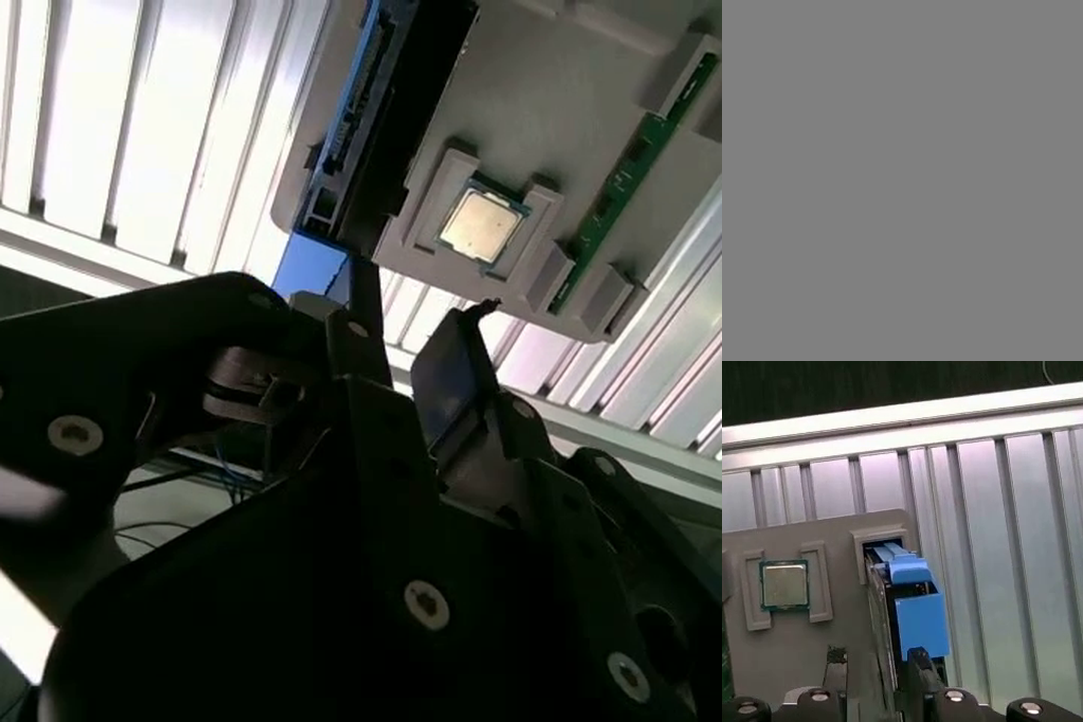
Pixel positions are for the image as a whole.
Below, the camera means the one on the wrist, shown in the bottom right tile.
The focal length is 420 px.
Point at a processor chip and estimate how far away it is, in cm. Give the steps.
Location: (784, 584)
Endpoints: (783, 561), (786, 609)
Apparent size = √((786 - 783)² + (609 - 561)²) = 48 px
Physical size ≈ 3.5 cm
Depth = focal length × physical size / apparent size = 420 × 3.5 / 48 = 30.6 cm
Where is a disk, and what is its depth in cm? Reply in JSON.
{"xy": [912, 606], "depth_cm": 17.4}
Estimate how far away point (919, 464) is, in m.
0.34
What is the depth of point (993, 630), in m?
0.33
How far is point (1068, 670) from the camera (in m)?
0.33
